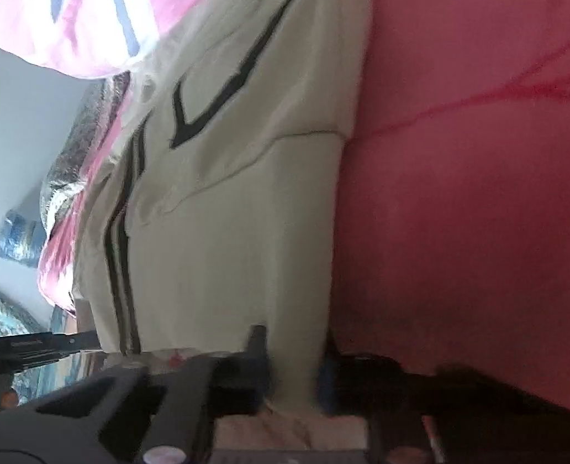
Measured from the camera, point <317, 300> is 10.8 cm away.
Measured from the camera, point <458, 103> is 11.3 cm away.
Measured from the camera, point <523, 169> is 9.1 cm away.
